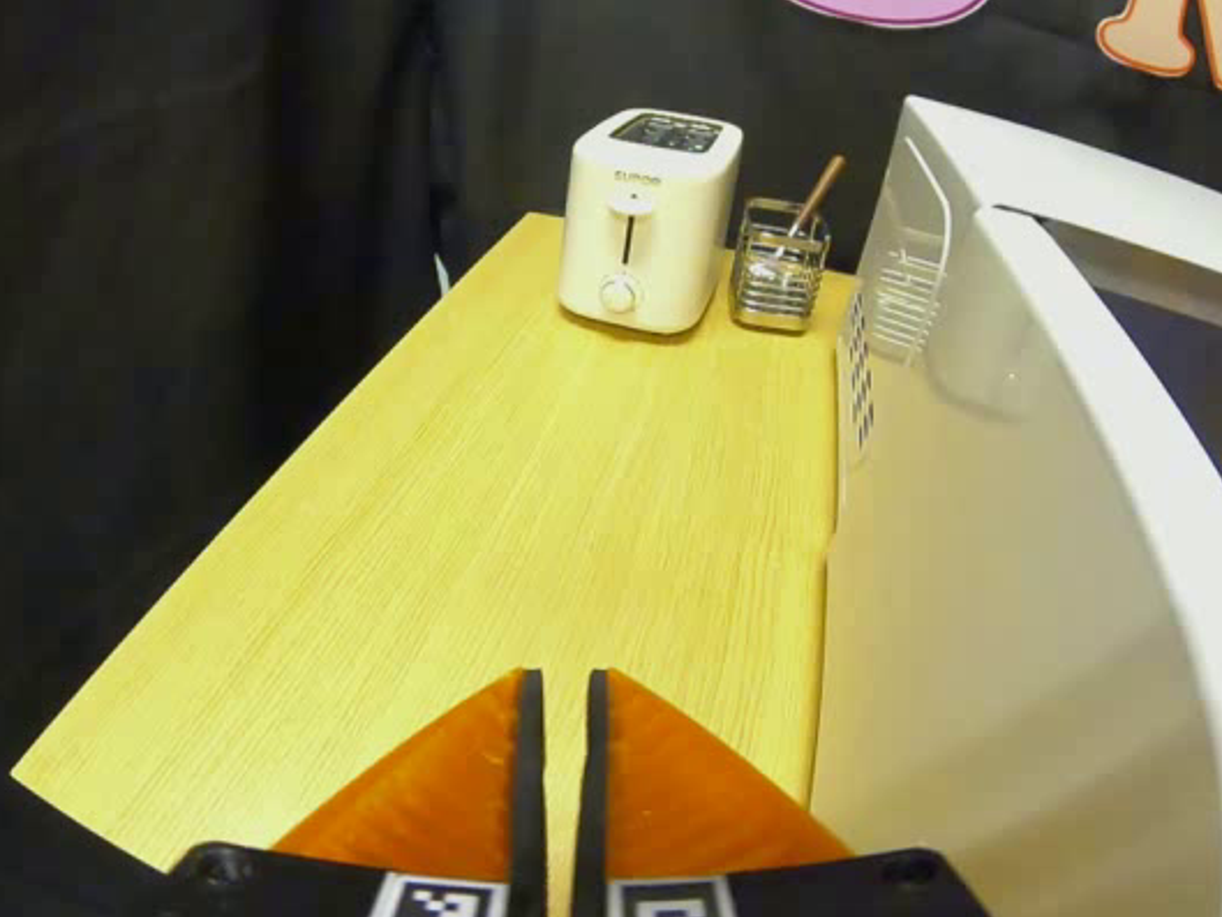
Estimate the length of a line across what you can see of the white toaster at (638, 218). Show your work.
Physical size ~ 12.3 cm
Endpoints: (567, 205), (724, 234)
Apparent size = sqrt((724 - 567)**2 + (234 - 205)**2) = 160 px
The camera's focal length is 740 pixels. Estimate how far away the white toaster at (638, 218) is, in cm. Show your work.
Distance = focal length * physical size / apparent size = 740 * 12.3 / 160 = 56.9 cm
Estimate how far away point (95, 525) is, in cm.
43.1
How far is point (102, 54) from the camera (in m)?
0.355
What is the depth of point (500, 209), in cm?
82.8
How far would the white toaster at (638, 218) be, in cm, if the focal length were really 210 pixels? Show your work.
Distance = focal length * physical size / apparent size = 210 * 12.3 / 160 = 16.1 cm
